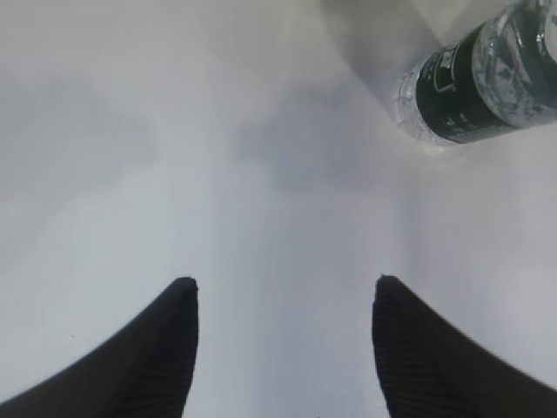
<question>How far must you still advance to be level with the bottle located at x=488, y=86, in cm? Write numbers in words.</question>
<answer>nine centimetres</answer>
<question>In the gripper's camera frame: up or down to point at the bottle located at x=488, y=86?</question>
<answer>up</answer>
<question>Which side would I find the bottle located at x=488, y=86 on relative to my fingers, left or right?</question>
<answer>right</answer>
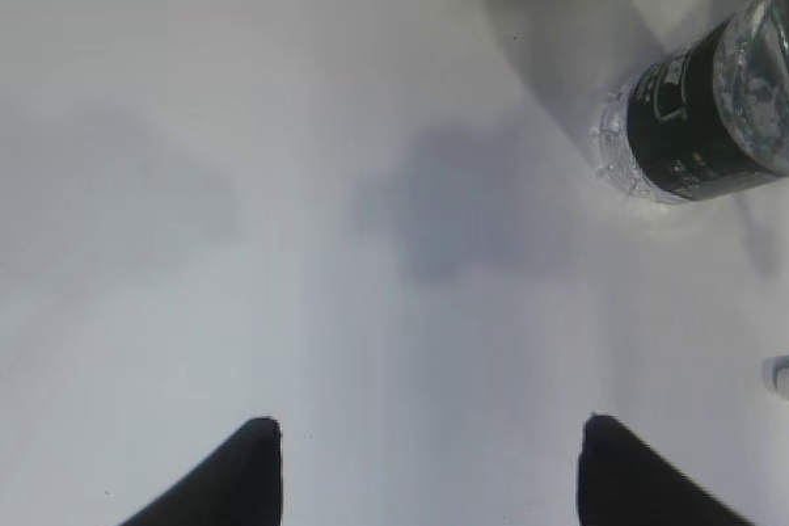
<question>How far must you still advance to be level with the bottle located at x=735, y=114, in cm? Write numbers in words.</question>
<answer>eleven centimetres</answer>
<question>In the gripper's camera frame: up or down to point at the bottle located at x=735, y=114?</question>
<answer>up</answer>
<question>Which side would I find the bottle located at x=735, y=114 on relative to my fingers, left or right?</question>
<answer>right</answer>
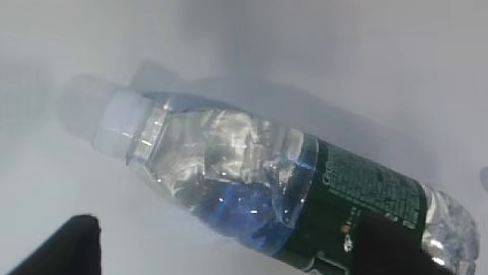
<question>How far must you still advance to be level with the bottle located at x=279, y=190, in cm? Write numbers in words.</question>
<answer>eleven centimetres</answer>
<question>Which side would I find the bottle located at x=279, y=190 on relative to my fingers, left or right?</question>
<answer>right</answer>
